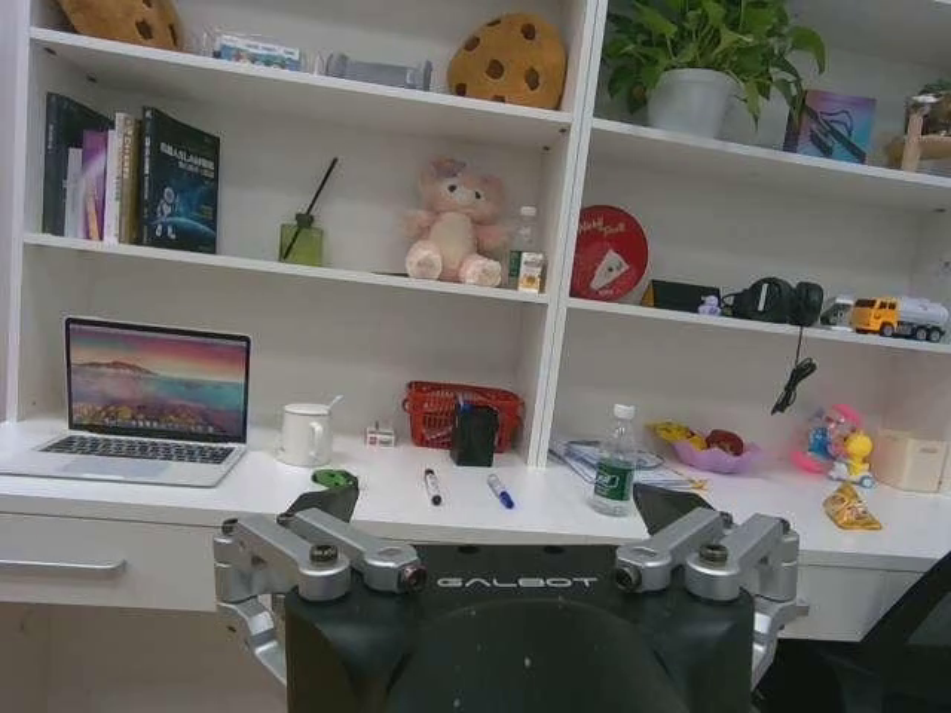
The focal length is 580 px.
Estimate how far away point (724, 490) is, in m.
1.158
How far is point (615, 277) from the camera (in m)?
1.300
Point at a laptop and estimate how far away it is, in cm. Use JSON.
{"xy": [156, 394], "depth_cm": 99.4}
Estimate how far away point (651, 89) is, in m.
1.127
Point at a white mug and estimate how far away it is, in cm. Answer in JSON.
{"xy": [305, 434], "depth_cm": 98.3}
